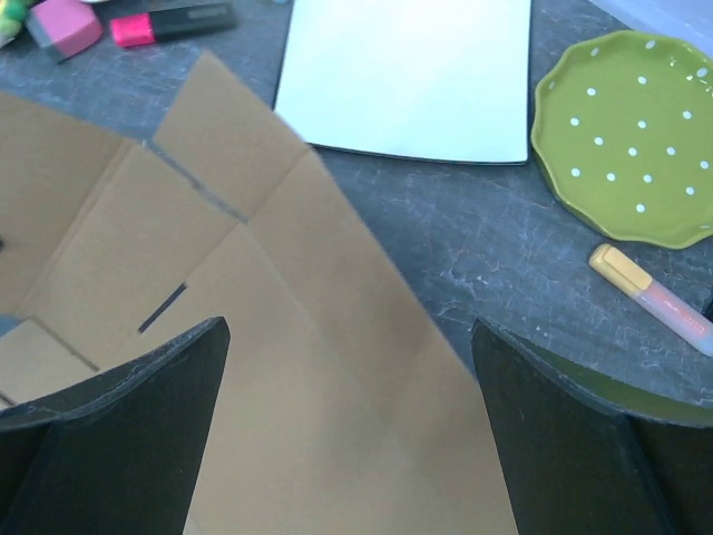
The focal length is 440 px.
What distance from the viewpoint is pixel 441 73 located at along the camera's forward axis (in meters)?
0.371

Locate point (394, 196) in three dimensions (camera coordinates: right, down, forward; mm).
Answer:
(34, -60, 364)

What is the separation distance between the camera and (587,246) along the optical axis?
1.176ft

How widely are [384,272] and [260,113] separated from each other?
85 mm

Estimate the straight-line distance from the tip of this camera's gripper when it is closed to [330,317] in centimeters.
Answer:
5.4

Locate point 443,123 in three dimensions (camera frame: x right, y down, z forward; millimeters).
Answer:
(74, -121, 361)

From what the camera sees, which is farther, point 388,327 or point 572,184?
point 572,184

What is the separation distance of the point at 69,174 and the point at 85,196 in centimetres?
1.5

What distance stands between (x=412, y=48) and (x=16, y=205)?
0.316m

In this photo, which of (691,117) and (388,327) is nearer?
(388,327)

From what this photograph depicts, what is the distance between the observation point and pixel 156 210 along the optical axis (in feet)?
0.739

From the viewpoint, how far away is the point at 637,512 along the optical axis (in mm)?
67

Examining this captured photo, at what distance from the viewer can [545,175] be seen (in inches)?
13.97

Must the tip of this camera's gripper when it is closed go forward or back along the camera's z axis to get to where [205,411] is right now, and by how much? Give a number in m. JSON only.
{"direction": "back", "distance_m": 0.019}

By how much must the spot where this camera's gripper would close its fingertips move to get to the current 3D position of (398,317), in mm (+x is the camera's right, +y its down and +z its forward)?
(20, 0, 36)

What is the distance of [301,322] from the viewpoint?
218 mm

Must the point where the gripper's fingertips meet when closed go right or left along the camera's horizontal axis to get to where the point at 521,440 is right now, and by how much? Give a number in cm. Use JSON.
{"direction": "right", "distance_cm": 4.4}

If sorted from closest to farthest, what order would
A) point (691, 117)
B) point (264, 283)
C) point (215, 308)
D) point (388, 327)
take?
point (388, 327)
point (264, 283)
point (215, 308)
point (691, 117)

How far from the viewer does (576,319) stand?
0.346m

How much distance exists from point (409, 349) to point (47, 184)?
0.623 ft

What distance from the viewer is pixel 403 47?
0.376m

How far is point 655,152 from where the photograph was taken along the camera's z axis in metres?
0.368

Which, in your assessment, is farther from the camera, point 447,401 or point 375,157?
point 375,157

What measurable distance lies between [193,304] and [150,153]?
0.090 meters

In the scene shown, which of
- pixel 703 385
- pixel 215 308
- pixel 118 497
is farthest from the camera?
pixel 703 385

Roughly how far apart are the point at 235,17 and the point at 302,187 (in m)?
0.297

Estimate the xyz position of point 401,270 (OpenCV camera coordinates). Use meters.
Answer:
(0.038, 0.001, 0.351)
